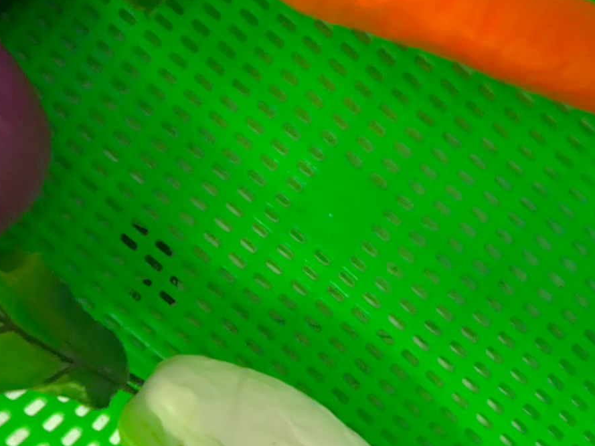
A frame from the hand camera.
Q1. Which has more distance from the camera: point [170, 257] or point [282, 435]?
A1. point [170, 257]

Q2. Point [184, 304] — depth (centimeters)?
A2. 16.9 cm

Q3. Say the depth of the shiny tapered carrot at [460, 2]. I need it in centimeters.
A3. 15.9 cm

Q4. Between the shiny tapered carrot at [460, 2] and point [282, 435], what's the distance (centimeters)?
A4. 14.0 cm

Q5. Tell me if point [454, 336] is beyond 8.5 cm from the camera.
A5. yes

Q6. how far away is point [384, 117] from the camera in this shot
I need it in centimeters.
A6. 17.9 cm

Q7. How far is point [273, 279] from me, looking through this camera (centimeters)?
A7. 17.2 cm

